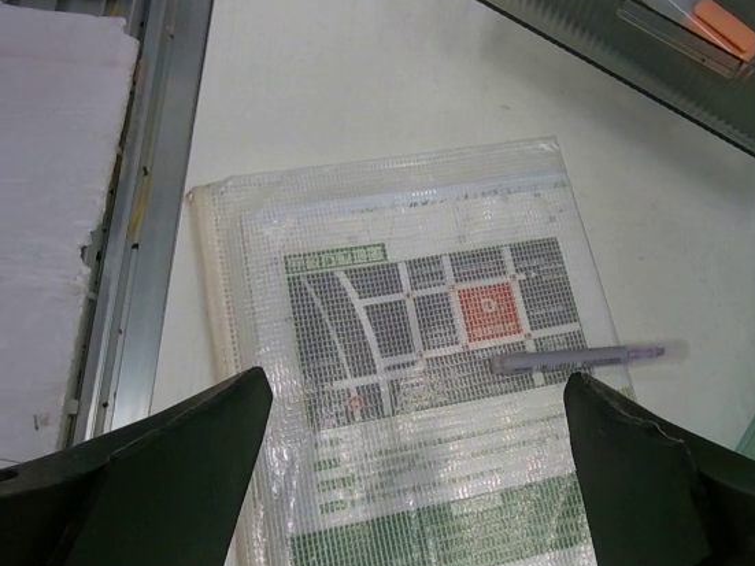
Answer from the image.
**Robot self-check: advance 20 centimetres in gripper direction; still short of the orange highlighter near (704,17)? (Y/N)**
Y

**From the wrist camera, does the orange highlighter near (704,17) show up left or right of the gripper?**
right

